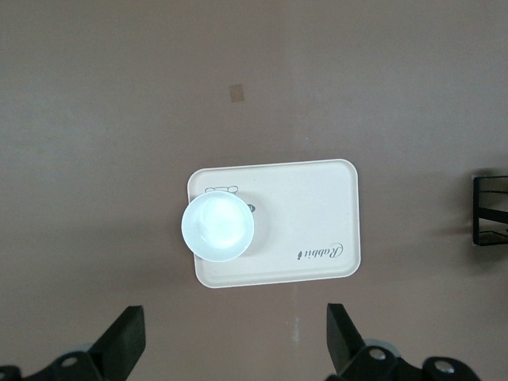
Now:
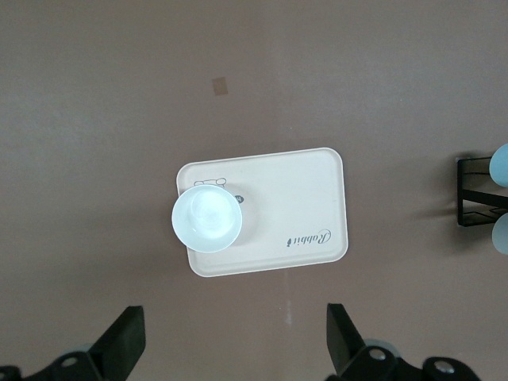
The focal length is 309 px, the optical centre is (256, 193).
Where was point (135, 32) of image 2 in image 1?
[154, 36]
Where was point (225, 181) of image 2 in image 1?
[237, 189]
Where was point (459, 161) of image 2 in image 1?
[476, 179]
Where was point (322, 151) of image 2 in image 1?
[337, 162]
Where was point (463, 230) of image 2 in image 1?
[479, 250]
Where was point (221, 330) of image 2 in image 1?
[225, 345]
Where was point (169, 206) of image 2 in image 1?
[179, 213]
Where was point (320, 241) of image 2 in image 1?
[331, 255]
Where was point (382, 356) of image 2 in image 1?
on the gripper
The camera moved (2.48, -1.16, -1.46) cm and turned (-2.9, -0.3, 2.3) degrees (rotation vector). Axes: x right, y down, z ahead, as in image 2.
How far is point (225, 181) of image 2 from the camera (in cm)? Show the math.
Same point in image 1: (237, 189)
Lens distortion: small
Corrected for the turn = (237, 189) rotated by (2.9, 0.3, -2.3) degrees = (238, 174)
Disparity in x = 238 - 225 = 13 px
Pixels from centre = 238 - 256 = -18 px
Depth = (focal length * move right - pixels from centre * move ahead) / disparity = (309 * 2.48 - (-18) * (-1.46)) / 13 = (766.32 - 26.28) / 13 = 740.04 / 13 = 56.9 cm
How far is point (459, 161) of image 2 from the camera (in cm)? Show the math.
Same point in image 1: (476, 179)
Lens distortion: small
Corrected for the turn = (476, 179) rotated by (2.9, 0.3, -2.3) degrees = (478, 154)
Disparity in x = 478 - 459 = 19 px
Pixels from centre = 478 - 256 = 222 px
Depth = (focal length * move right - pixels from centre * move ahead) / disparity = (309 * 2.48 - 222 * (-1.46)) / 19 = (766.32 - (-324.12)) / 19 = 1090.44 / 19 = 57.4 cm
